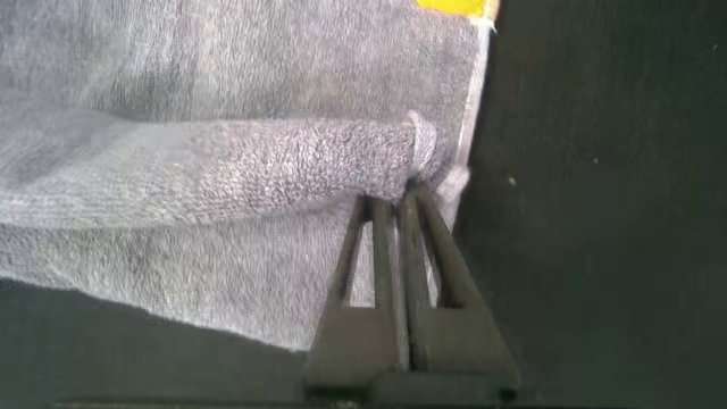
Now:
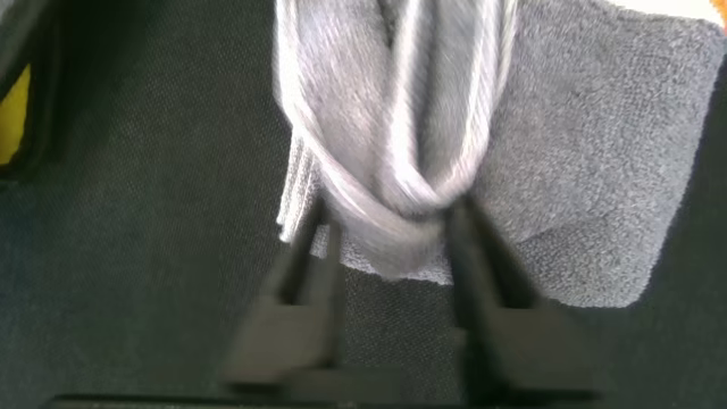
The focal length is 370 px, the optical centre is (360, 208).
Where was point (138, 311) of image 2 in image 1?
out of view
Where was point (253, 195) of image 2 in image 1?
out of view
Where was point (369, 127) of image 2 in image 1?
out of view
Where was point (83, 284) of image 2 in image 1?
out of view
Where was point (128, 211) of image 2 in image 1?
out of view
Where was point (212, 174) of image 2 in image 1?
out of view
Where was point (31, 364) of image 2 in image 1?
out of view
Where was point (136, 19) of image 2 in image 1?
out of view
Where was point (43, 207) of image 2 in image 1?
out of view
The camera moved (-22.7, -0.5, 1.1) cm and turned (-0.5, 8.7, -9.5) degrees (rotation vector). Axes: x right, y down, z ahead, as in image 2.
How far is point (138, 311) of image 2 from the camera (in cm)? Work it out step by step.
In image 1: out of view, so can't triangulate
Depth by eye ≈ 16.8 cm
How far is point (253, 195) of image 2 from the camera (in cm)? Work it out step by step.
In image 1: out of view, so can't triangulate
Depth by eye ≈ 16.6 cm
